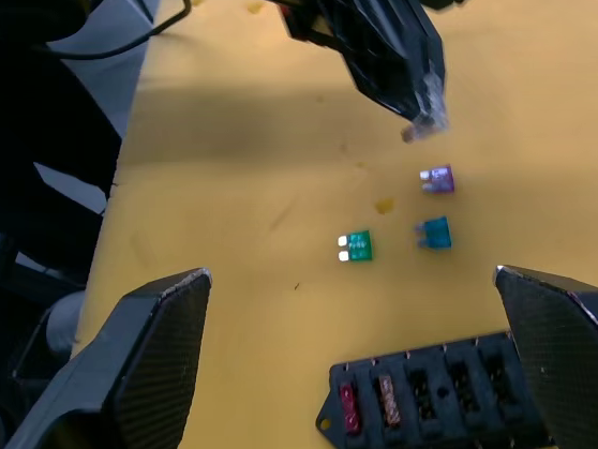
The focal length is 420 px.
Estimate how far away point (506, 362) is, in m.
0.171
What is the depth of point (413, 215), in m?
0.246
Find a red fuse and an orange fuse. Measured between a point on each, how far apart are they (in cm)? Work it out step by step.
Red fuse: at (348, 402), depth ≈ 16.9 cm
Orange fuse: at (387, 398), depth ≈ 16.9 cm
Offset in the image plane ≈ 1.6 cm
Depth offset = 16.9 − 16.9 = 0.0 cm
Straight-line distance = √(offset in the image plane² + depth offset²) = √(1.6² + 0.0²) = 1.6 cm
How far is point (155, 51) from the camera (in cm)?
36.6
